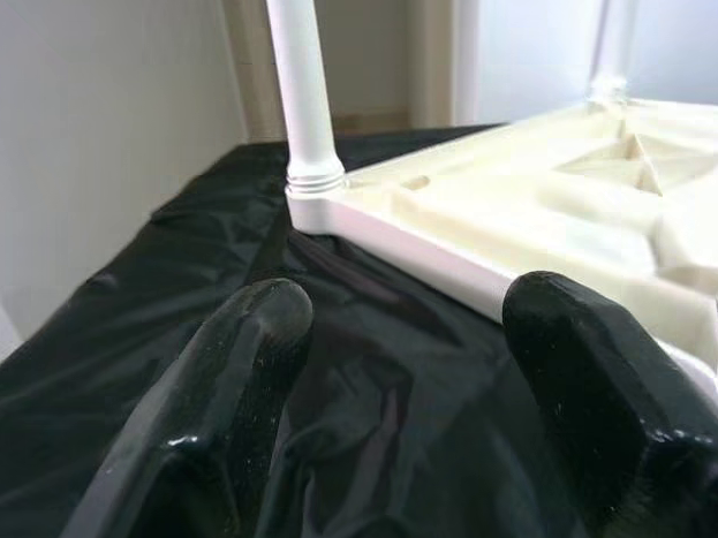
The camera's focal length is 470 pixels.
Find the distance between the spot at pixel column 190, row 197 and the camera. Roughly 0.498 metres.
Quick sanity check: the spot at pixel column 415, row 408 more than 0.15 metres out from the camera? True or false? True
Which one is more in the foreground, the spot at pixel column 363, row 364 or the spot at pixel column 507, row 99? Looks like the spot at pixel column 363, row 364.
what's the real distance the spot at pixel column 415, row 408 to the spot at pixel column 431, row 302 Estimated: 0.086 metres.
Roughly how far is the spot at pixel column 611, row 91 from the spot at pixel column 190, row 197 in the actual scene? 0.556 metres
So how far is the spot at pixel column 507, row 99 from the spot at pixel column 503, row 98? Looks like 0.007 metres.
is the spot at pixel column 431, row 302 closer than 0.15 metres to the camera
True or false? False
